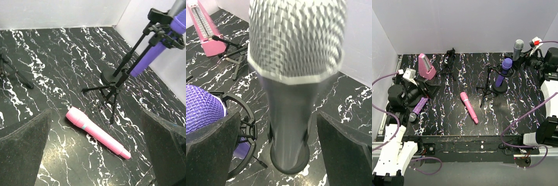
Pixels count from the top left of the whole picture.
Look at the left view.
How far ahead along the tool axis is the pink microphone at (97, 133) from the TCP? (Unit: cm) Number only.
11.8
